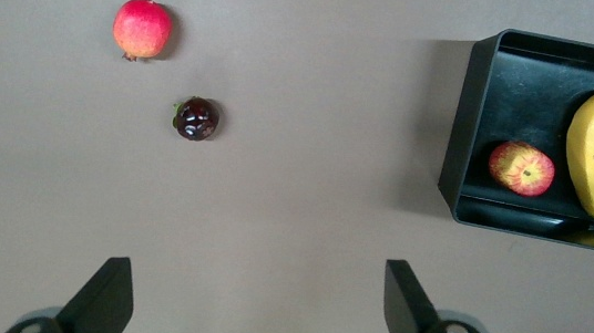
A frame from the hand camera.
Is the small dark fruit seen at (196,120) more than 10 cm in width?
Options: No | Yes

No

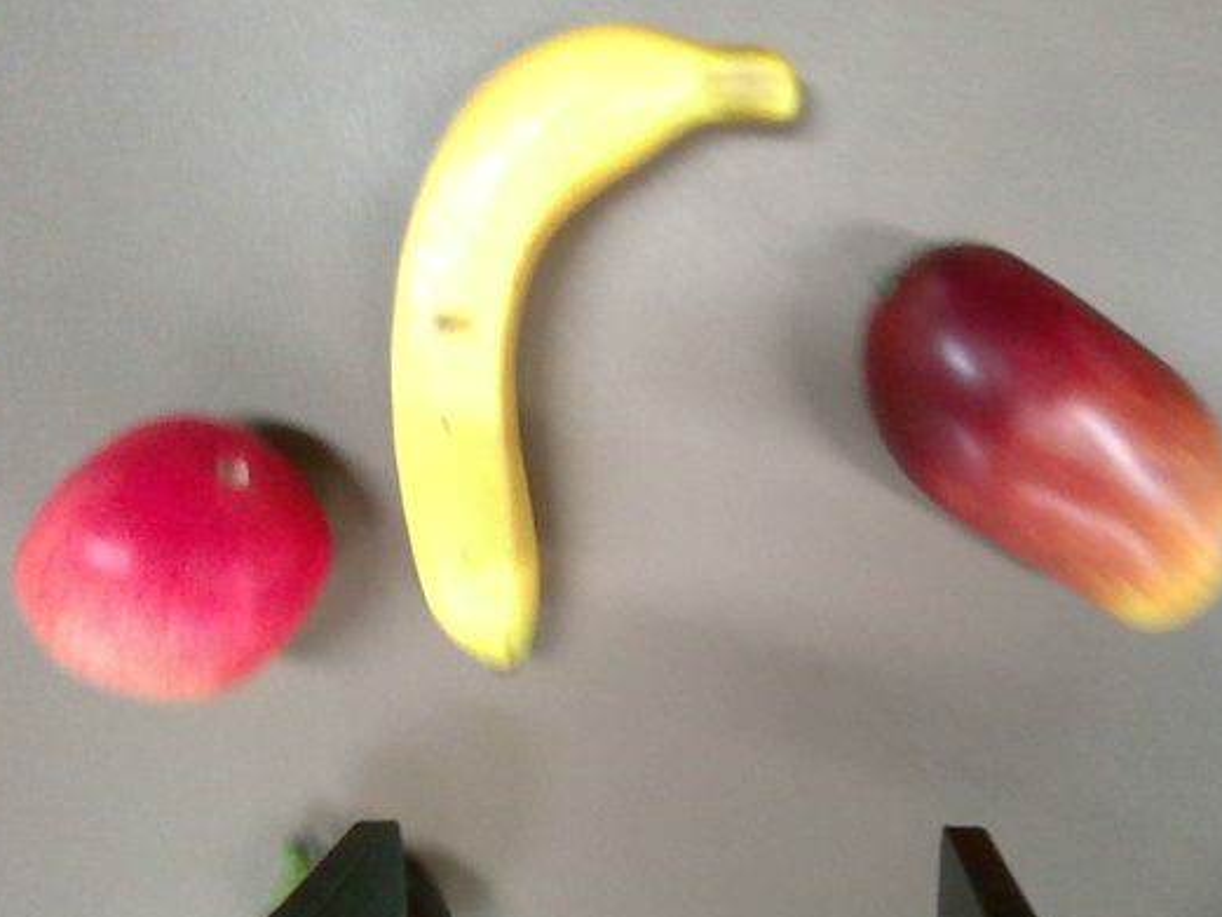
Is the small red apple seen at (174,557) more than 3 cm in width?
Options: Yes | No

Yes

